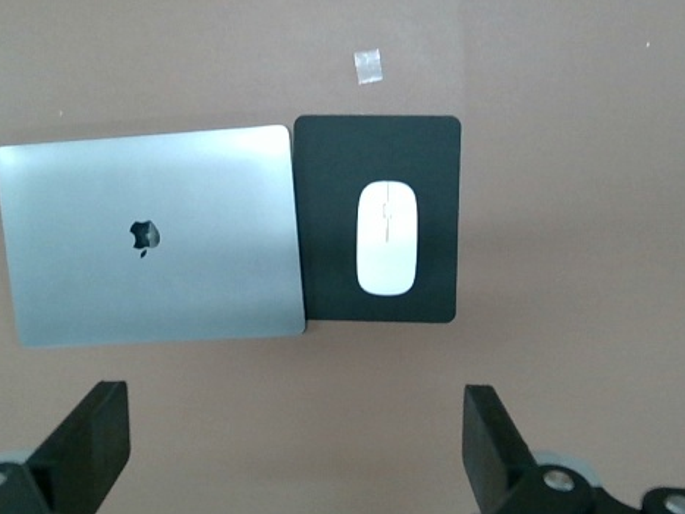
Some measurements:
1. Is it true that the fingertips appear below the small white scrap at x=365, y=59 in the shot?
Yes.
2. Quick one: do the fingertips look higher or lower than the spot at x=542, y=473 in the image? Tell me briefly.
In the image, the fingertips appear higher than the spot at x=542, y=473.
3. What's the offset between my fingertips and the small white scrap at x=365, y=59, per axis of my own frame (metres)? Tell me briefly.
Move the gripper 0.041 m right, 0.146 m up and 0.399 m forward.
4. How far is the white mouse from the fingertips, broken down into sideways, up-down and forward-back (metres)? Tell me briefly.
Should be 0.064 m right, 0.009 m up and 0.393 m forward.
